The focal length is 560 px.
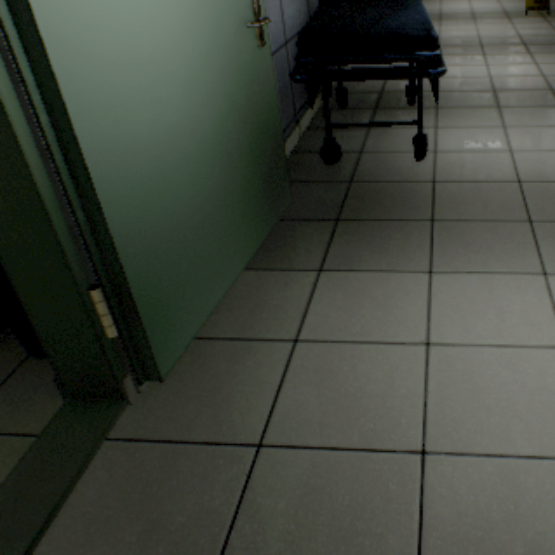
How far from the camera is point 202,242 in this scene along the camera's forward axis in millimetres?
2219

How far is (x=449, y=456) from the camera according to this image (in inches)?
61.9

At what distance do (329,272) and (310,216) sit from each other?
59 cm

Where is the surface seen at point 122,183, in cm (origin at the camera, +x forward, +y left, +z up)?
(176, 43, 28)

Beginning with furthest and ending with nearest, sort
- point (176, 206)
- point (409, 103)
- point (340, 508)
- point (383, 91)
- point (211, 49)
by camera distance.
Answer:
point (383, 91), point (409, 103), point (211, 49), point (176, 206), point (340, 508)

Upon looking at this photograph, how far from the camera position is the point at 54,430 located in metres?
1.92

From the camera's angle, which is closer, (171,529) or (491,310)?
(171,529)

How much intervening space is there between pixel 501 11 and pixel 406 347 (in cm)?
821

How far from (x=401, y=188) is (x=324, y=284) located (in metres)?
1.05

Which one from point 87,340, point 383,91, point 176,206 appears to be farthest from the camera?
point 383,91

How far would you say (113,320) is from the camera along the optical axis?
1859 millimetres

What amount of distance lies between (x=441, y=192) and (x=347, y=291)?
3.57ft

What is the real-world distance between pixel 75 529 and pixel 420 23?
2.84 meters

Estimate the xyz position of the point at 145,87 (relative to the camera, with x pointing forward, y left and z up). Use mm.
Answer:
(1826, 383, 582)

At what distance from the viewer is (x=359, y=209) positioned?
302cm

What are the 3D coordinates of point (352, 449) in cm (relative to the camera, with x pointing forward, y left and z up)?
(166, -23, -52)

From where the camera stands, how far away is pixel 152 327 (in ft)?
6.38

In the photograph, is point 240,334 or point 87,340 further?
point 240,334

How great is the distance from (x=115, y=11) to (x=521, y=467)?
172cm

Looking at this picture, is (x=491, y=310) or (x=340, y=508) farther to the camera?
(x=491, y=310)

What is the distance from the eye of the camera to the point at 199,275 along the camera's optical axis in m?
2.21

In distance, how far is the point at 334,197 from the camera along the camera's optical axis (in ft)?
10.5

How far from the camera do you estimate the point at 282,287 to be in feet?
8.10
